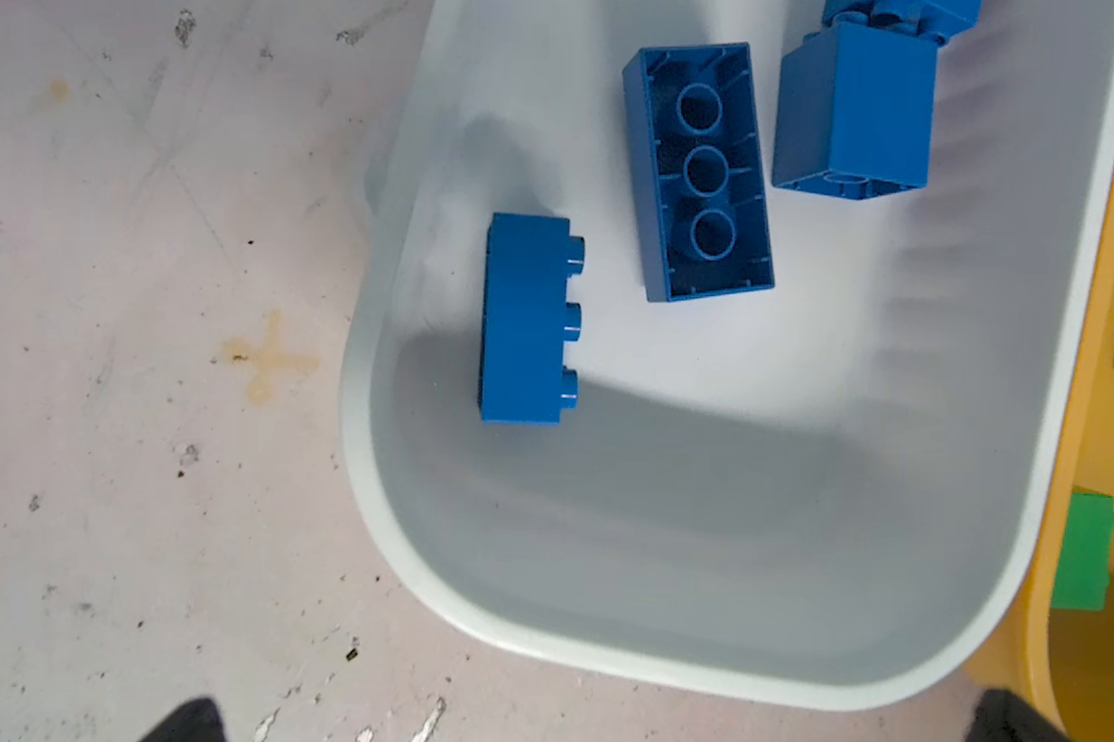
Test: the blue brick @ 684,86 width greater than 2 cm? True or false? True
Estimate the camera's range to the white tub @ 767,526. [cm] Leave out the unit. 23
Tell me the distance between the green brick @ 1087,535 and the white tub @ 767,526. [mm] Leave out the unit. 92
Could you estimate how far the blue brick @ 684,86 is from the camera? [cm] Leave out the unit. 20
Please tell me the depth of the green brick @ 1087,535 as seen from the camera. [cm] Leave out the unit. 22
